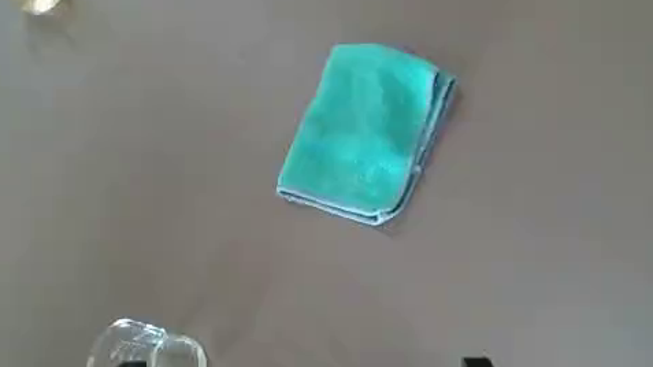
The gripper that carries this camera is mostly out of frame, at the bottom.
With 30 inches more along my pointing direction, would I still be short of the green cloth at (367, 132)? no
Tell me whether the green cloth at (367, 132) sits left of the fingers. no
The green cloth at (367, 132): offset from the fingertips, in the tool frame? 1.2 inches right; 2.3 inches up; 11.6 inches forward
